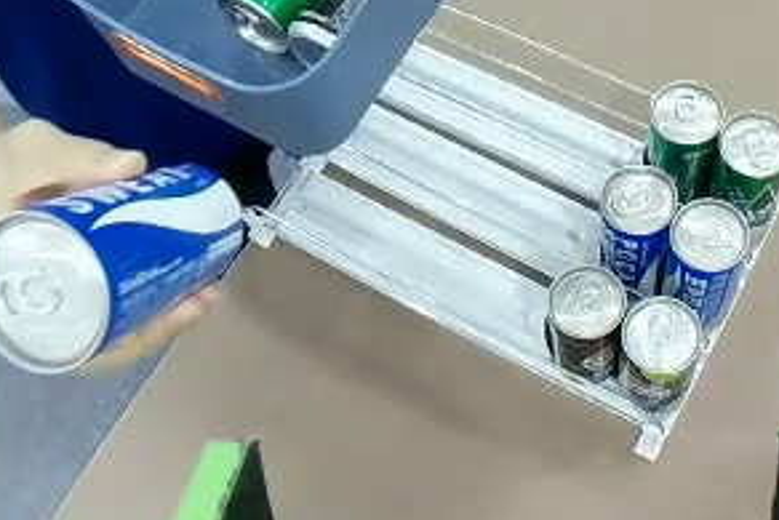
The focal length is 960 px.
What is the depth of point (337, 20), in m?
0.541
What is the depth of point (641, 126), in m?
0.810
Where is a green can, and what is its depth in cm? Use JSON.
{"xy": [753, 156], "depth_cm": 63.6}
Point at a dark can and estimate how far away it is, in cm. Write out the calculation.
Pixel: (588, 302)
Edge pixels: (550, 318), (619, 325)
Size in the image = √((619 − 550)² + (325 − 318)²) = 69 px
Real size ≈ 4.5 cm
Distance = focal length × real size ÷ size in the image = 960 × 4.5 ÷ 69 = 62.6 cm
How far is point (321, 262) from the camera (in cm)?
77.7
